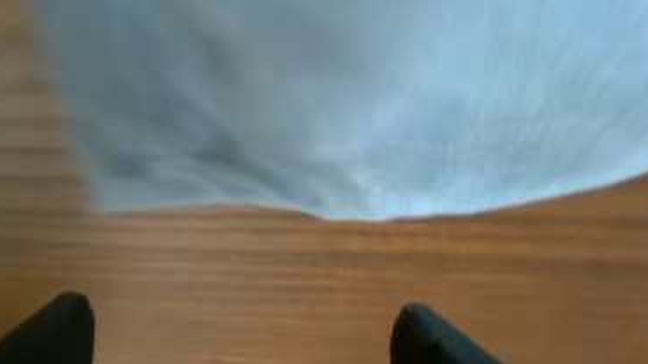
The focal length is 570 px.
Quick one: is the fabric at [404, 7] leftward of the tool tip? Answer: nope
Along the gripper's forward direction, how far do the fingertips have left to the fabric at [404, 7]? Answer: ~5.8 cm
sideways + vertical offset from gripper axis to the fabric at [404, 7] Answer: 3.7 cm right, 3.8 cm up
